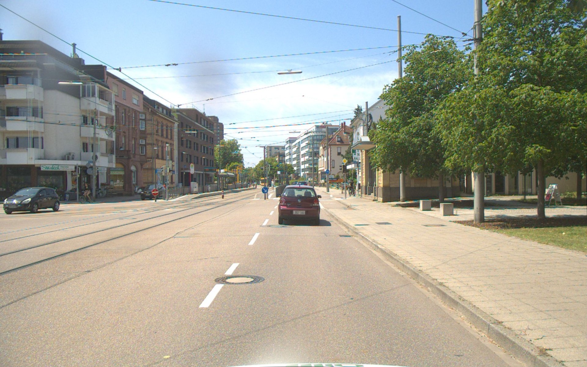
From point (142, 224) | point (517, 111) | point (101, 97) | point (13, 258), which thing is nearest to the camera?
point (13, 258)

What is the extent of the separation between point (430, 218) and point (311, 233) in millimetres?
6323

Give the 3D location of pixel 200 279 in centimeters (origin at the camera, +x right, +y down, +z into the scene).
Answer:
(-160, 153, 804)

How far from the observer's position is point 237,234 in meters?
15.3

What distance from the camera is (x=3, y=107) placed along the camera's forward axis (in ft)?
154

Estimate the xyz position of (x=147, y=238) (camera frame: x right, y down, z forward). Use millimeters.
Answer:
(-4480, 1640, 14678)

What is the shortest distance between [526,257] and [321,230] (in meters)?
8.51

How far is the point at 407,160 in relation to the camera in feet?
94.0

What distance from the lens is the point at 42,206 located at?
97.6 feet

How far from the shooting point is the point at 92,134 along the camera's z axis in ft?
171

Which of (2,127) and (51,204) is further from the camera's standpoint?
(2,127)

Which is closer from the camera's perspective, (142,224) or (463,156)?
(463,156)

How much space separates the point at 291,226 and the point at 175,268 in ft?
29.8

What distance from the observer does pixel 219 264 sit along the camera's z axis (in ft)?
31.1

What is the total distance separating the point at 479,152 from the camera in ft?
52.2

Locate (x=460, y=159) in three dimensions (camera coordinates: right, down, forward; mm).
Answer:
(6234, -775, 18961)

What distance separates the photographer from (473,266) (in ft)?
27.9

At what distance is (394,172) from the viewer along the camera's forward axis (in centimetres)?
2965

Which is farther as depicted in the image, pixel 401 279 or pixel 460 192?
pixel 460 192

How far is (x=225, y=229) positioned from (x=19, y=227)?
8.70 m

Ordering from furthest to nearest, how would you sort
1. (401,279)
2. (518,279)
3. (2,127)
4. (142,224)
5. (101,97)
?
(101,97), (2,127), (142,224), (401,279), (518,279)

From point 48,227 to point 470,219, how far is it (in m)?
16.0

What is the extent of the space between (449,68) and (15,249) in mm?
21952
